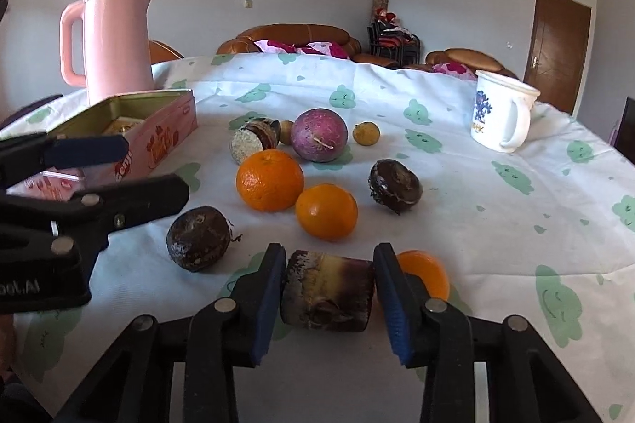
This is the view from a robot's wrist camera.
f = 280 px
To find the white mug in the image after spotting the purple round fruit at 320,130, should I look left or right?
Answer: right
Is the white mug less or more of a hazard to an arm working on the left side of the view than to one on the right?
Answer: less
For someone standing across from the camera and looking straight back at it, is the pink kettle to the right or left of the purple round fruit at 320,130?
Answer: right
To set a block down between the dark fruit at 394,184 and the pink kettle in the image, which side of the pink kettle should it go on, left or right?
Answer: right
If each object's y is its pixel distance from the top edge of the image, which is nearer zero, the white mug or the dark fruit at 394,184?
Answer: the white mug
